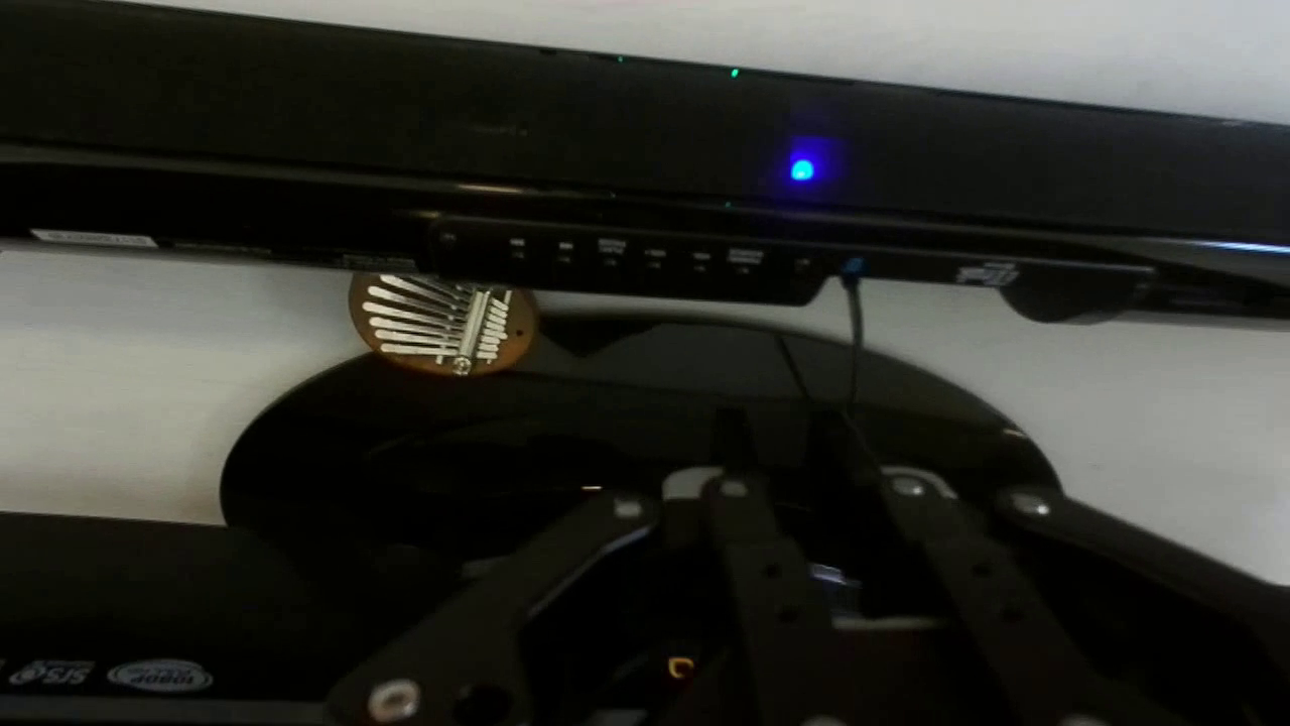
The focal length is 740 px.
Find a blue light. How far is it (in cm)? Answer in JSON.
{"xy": [803, 169], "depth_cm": 21.6}
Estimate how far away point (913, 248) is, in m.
0.215
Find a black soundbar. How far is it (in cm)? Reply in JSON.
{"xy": [217, 134], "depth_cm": 19.3}
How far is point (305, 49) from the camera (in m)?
0.209
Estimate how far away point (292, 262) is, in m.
0.214
